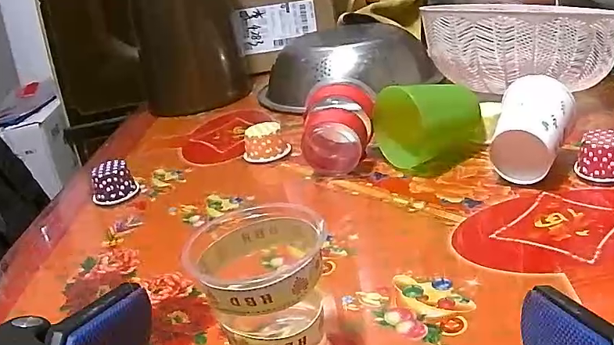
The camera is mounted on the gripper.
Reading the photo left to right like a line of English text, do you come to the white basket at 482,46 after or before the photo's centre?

after

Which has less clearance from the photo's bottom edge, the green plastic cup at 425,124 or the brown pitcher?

the green plastic cup

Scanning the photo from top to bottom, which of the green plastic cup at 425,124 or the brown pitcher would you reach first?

the brown pitcher

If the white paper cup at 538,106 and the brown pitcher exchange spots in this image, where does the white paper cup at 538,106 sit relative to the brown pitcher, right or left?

left

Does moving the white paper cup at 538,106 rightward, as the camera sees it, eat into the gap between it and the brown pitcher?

no

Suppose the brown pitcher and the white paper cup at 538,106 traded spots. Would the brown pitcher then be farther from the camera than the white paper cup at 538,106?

no

